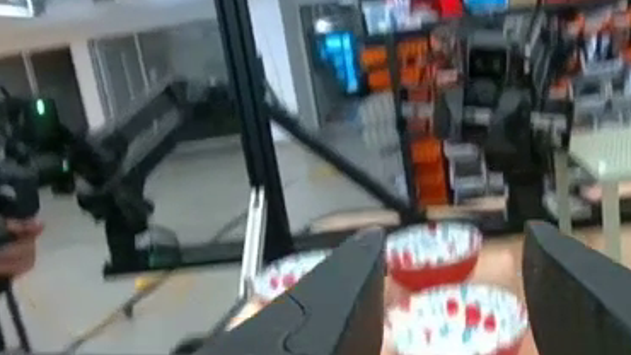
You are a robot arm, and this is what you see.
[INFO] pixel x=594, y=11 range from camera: 211 centimeters
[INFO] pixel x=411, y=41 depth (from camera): 268 centimeters
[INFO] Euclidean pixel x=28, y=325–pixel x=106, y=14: 256 centimeters
